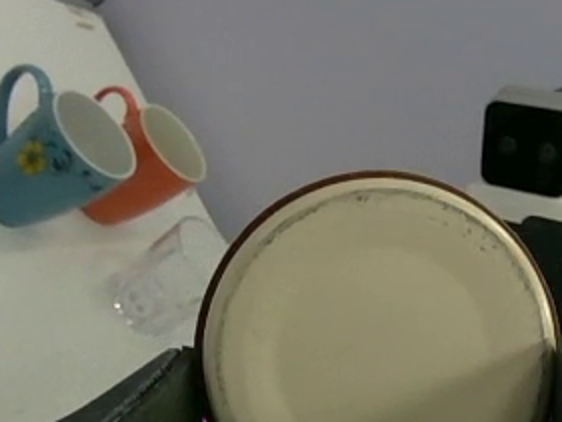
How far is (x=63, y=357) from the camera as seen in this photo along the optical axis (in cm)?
63.2

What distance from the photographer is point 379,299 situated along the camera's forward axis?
13.8 centimetres

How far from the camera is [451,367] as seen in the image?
0.14 metres

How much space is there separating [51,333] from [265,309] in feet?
1.74

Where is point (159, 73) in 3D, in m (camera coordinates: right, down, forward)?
(-0.150, -0.173, 1.044)

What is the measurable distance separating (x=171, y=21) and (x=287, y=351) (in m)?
0.94

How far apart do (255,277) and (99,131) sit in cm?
56.1

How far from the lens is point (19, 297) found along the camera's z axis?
0.63 m

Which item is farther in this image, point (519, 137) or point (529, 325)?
point (519, 137)

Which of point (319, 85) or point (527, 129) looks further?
point (319, 85)

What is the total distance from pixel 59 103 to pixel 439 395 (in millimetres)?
561

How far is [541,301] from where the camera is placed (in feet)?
0.44

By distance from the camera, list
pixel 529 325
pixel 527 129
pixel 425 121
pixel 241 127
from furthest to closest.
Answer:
pixel 241 127
pixel 425 121
pixel 527 129
pixel 529 325

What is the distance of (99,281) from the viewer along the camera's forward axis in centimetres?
71.9

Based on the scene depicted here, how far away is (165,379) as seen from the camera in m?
0.12

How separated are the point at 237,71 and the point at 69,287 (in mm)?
414

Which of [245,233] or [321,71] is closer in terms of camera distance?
[245,233]

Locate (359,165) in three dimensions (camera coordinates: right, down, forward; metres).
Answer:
(0.095, -0.054, 0.937)

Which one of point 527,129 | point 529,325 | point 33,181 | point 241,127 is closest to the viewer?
point 529,325

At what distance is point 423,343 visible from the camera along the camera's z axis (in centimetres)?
13.7

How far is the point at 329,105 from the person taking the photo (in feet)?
3.12

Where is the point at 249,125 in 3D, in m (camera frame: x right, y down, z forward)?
(-0.036, -0.105, 0.994)

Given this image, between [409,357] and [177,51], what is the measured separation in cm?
93.6
